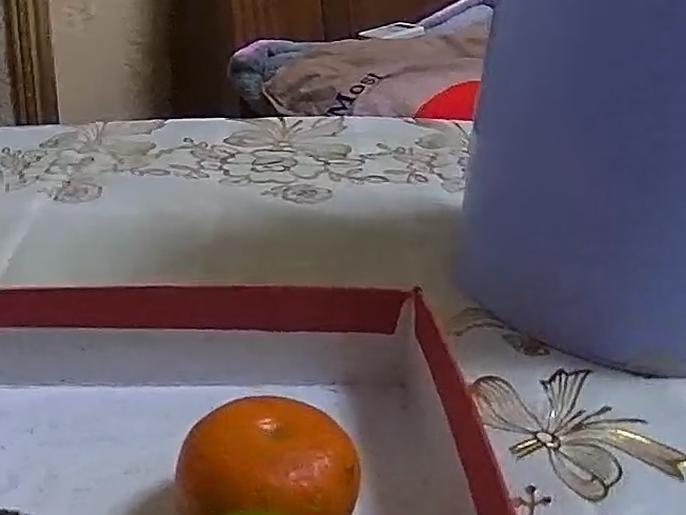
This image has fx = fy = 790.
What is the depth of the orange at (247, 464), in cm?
18.7
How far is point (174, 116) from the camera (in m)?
1.192
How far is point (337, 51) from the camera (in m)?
1.053
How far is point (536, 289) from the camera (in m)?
0.282
